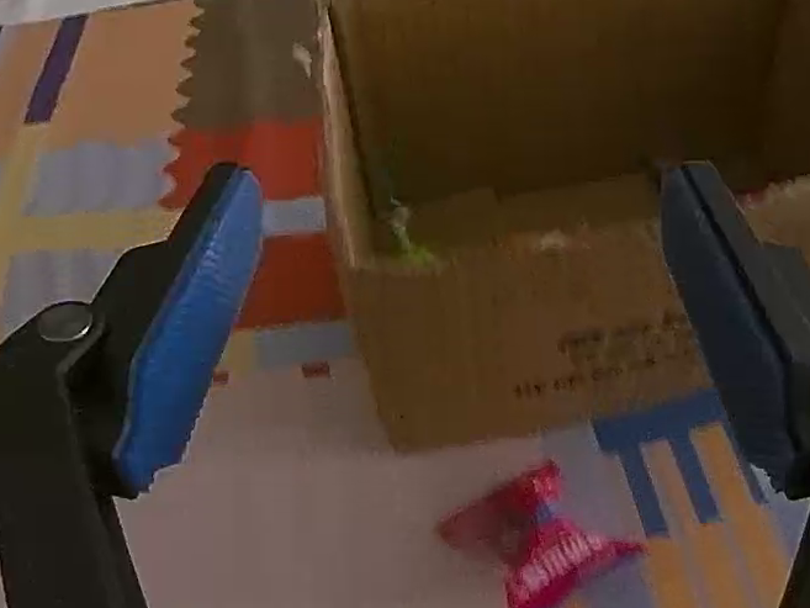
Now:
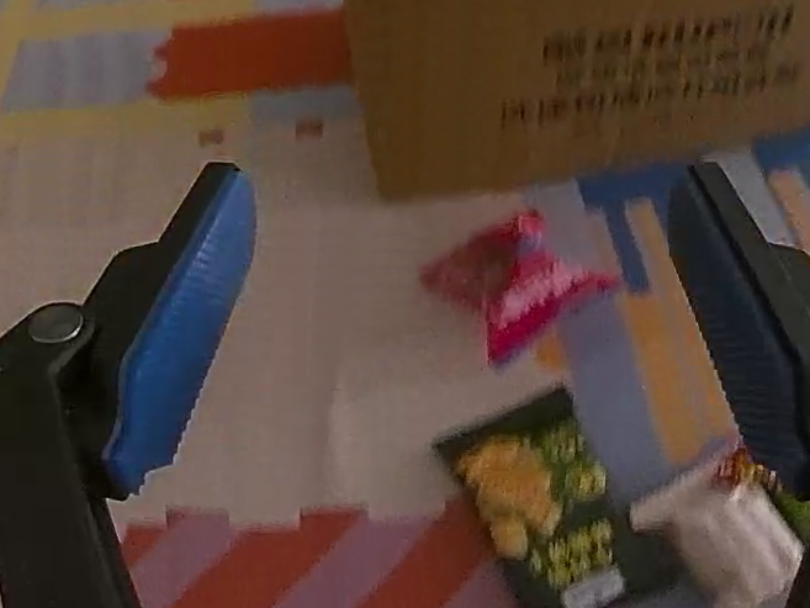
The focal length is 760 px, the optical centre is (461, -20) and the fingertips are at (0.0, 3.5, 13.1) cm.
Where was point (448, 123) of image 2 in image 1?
[460, 399]
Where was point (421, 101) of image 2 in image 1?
[432, 390]
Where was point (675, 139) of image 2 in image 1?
[692, 380]
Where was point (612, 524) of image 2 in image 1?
out of view
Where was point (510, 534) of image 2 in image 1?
out of view
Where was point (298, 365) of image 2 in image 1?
out of view
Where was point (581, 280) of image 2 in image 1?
[600, 547]
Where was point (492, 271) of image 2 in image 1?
[510, 537]
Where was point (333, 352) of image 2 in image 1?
[354, 606]
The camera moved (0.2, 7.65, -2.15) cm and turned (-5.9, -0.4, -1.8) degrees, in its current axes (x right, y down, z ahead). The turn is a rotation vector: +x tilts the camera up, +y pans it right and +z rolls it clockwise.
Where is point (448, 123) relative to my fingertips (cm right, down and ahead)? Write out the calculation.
Match in image 1: (460, 399)
Lens distortion: too large to triangulate
Depth ~ 29.2 cm
Right of the camera = (x - centre x) * depth / focal length = (448 - 461) * 29.2 / 760 = -0.5 cm
Down from the camera = (y - centre y) * depth / focal length = (123 - (-20)) * 29.2 / 760 = 5.5 cm
From the fingertips = (right, down, depth) - fingertips = (-0.5, 5.5, 29.2) - (0.0, 3.5, 13.1) = (-0.5, 2.0, 16.1) cm
Between the fingers? no
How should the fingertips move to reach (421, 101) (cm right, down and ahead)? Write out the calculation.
Match in image 1: (432, 390)
Lens distortion: too large to triangulate
Depth ~ 28.2 cm
Right of the camera = (x - centre x) * depth / focal length = (421 - 461) * 28.2 / 760 = -1.5 cm
Down from the camera = (y - centre y) * depth / focal length = (101 - (-20)) * 28.2 / 760 = 4.5 cm
From the fingertips = (right, down, depth) - fingertips = (-1.5, 4.5, 28.2) - (0.0, 3.5, 13.1) = (-1.5, 1.0, 15.1) cm
Between the fingers? no
